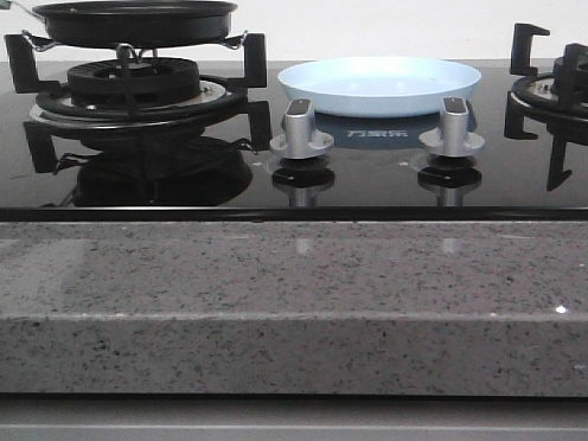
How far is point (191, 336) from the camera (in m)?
0.237
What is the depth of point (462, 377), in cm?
24.3
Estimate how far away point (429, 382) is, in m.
0.244
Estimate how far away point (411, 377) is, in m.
0.243
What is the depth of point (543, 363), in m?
0.239
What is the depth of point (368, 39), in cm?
77.5
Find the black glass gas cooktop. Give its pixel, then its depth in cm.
(376, 170), 84.9 cm
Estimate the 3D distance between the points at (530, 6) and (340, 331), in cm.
65.3
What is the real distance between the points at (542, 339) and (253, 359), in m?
0.118
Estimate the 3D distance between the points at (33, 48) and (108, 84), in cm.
8.5
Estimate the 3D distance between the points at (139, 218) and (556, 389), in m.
0.225
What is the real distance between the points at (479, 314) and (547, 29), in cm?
64.0
